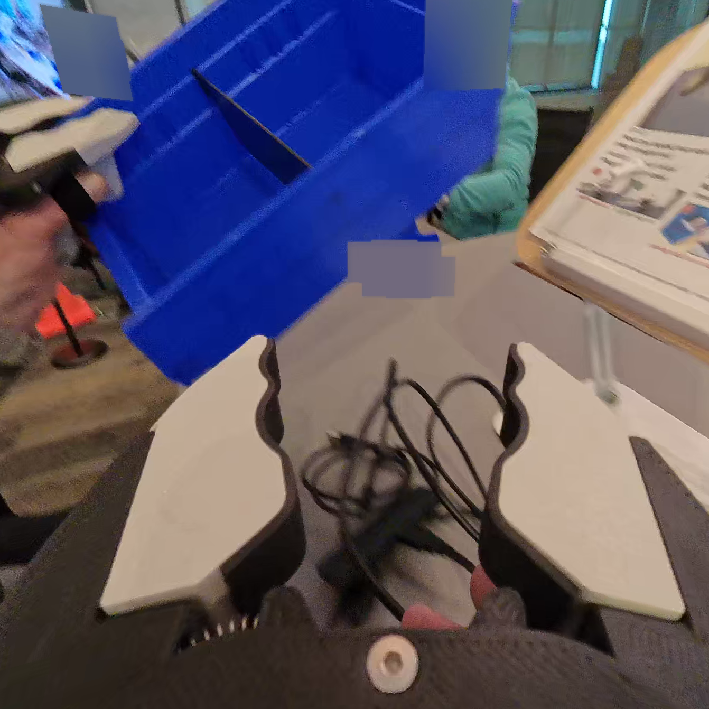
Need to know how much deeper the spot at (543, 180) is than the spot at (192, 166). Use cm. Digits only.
105.8
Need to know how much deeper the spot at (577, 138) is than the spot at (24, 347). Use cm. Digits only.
95.9
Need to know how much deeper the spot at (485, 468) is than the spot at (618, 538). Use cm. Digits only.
30.8
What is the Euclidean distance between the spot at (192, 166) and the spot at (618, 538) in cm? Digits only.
42.0
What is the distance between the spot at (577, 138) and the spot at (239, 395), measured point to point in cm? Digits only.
159.9
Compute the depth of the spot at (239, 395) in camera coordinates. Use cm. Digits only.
10.2
